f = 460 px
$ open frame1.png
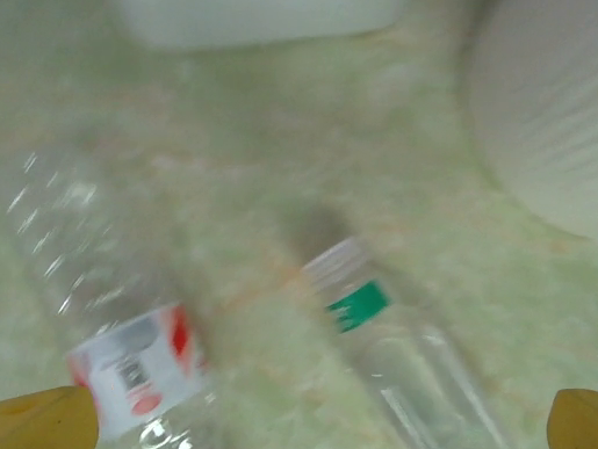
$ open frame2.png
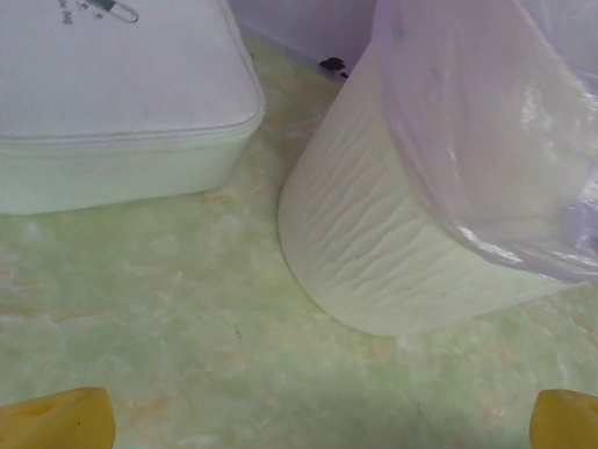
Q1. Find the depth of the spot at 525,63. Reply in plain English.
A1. Looks like 186 mm.

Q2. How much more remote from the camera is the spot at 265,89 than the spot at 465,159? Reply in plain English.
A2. My estimate is 306 mm.

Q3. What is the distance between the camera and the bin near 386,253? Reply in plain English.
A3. I'd say 312 mm.

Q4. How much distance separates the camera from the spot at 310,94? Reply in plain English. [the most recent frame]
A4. Maybe 551 mm.

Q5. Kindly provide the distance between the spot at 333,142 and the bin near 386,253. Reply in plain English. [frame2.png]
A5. They're about 93 mm apart.

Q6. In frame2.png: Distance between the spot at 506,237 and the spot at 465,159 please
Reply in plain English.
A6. Somewhere around 45 mm.

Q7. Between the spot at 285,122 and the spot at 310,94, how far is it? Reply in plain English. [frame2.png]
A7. I get 64 mm.

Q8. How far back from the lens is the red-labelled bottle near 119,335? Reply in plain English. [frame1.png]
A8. Around 230 mm.

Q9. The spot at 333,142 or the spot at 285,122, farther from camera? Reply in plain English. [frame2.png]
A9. The more distant is the spot at 285,122.

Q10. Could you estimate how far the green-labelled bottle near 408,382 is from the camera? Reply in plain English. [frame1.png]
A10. That's 304 mm.

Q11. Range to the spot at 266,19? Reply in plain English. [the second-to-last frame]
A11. It's about 310 mm away.

